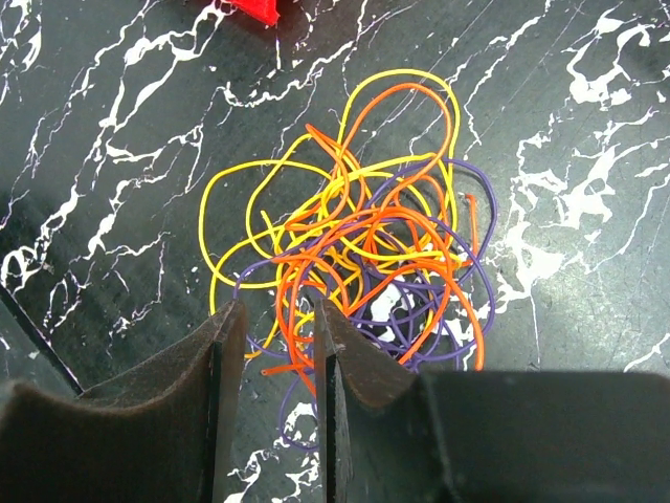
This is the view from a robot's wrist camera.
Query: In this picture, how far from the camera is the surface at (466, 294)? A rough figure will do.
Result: roughly 23 centimeters
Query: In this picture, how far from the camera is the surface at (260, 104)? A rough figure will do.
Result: roughly 26 centimeters
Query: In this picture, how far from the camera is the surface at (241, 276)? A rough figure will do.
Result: roughly 25 centimeters
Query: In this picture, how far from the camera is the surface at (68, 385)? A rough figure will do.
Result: roughly 28 centimeters
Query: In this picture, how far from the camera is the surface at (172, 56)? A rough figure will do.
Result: roughly 27 centimeters
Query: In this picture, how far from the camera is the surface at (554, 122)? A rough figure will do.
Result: roughly 22 centimeters
